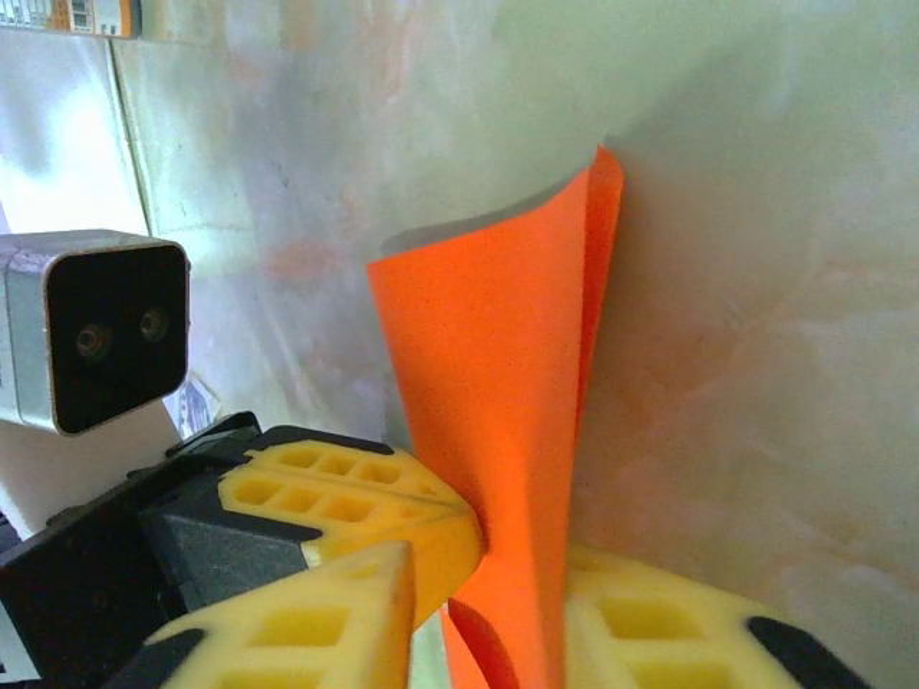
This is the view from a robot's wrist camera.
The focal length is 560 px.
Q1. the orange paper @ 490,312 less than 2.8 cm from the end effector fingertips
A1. No

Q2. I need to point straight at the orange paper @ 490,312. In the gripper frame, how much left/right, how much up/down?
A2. Right 0.4 cm / up 3.2 cm

